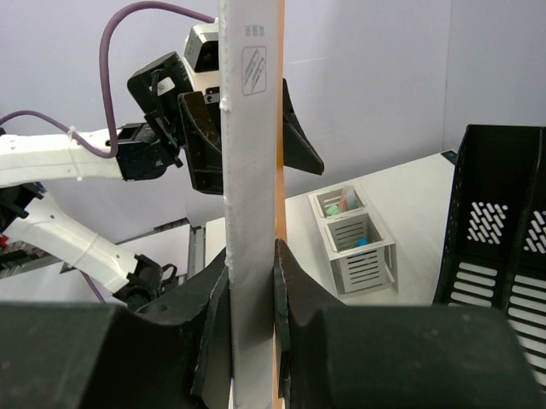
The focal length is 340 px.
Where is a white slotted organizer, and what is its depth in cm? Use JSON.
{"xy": [364, 268], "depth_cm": 56.5}
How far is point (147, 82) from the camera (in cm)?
38.2
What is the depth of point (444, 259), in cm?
49.8
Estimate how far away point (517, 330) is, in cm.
49.4
